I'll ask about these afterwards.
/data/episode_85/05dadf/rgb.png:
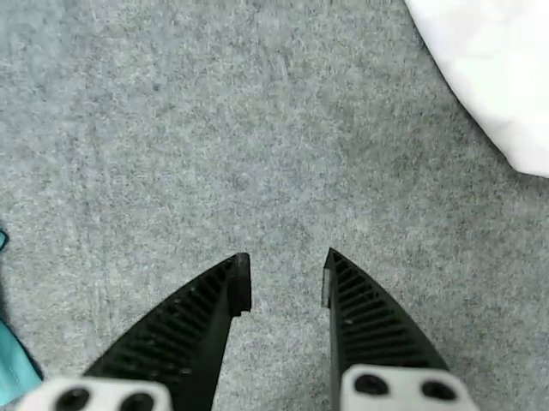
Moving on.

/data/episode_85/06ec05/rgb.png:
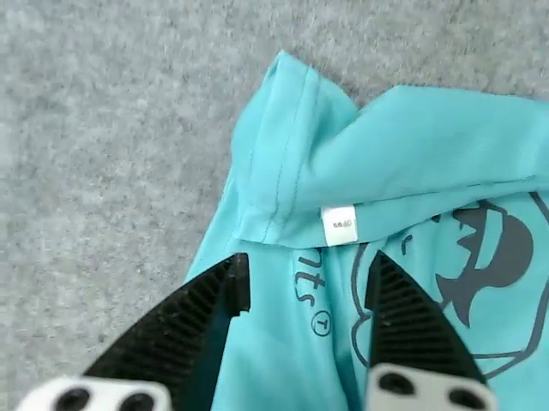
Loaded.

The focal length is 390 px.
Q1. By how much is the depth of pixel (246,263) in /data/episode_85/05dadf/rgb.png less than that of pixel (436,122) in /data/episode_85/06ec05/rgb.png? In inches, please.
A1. 1.4 inches

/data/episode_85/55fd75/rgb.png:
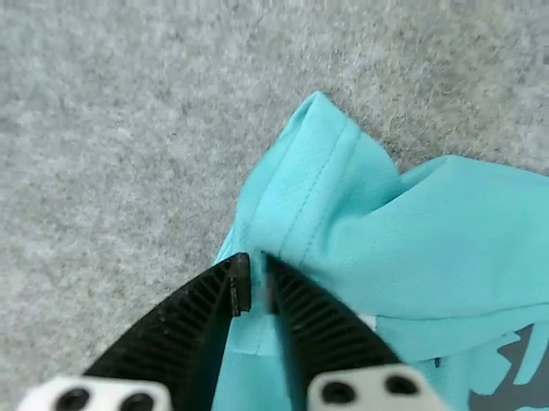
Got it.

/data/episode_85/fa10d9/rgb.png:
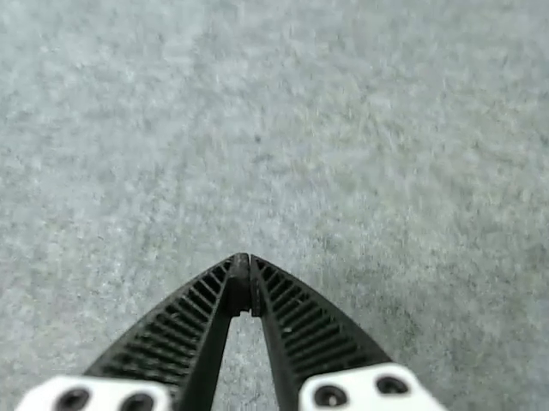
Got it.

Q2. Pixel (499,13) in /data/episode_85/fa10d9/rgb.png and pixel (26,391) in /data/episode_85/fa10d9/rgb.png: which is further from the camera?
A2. pixel (499,13) in /data/episode_85/fa10d9/rgb.png

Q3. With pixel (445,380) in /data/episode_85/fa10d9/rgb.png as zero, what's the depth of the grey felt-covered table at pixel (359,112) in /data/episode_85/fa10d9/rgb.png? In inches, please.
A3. roughly 2.5 inches

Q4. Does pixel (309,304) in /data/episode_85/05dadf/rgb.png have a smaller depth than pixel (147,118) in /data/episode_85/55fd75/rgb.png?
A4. nope

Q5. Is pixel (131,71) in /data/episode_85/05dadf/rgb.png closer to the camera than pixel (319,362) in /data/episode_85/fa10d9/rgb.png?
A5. nope

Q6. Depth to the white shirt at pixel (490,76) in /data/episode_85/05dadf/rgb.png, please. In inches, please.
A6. roughly 8.6 inches

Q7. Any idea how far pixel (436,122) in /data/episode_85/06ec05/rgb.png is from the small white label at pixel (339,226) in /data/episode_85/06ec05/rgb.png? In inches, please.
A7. roughly 2.3 inches

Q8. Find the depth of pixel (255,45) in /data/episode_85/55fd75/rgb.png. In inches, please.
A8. roughly 5.3 inches

